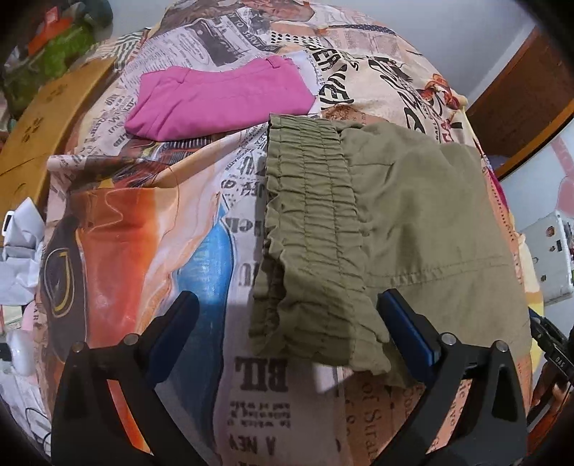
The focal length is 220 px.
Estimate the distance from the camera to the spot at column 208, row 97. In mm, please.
239mm or so.
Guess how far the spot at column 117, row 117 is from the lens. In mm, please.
Looks like 196mm.
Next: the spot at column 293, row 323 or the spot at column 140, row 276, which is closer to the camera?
The spot at column 293, row 323 sits closer.
